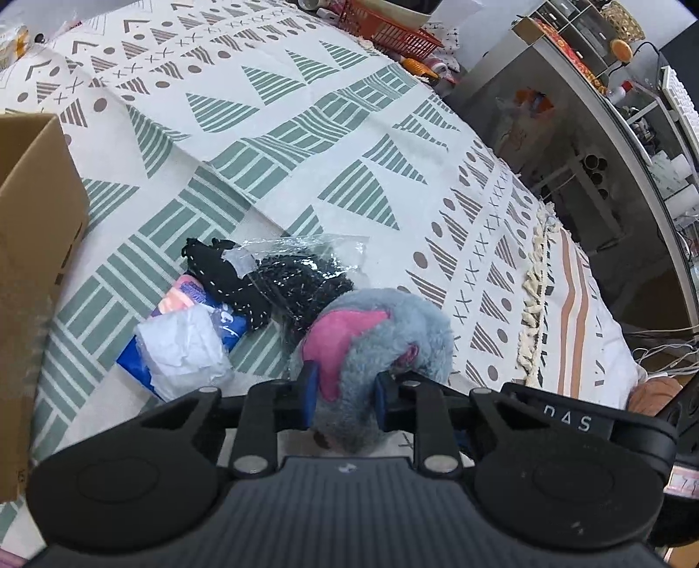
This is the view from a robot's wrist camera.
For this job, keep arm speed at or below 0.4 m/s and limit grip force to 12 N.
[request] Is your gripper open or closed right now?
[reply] Partly open
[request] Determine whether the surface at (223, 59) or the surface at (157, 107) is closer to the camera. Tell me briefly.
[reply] It's the surface at (157, 107).
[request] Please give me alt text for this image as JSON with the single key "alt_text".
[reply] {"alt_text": "Black robot gripper at a fluffy grey and pink item on a white tablecloth with green and brown geometric patterns"}
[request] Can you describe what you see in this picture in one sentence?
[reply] A black gripper reaches toward a fluffy grey and pink item on a patterned tablecloth, with a blue pack, black items and a cardboard box nearby.
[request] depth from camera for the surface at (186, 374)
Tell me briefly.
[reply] 5.1 inches.
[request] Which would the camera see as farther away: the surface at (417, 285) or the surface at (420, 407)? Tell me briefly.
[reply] That would be the surface at (417, 285).
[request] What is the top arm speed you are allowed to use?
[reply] 0.4 m/s
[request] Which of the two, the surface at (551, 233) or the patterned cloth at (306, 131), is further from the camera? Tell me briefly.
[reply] Probably the surface at (551, 233).
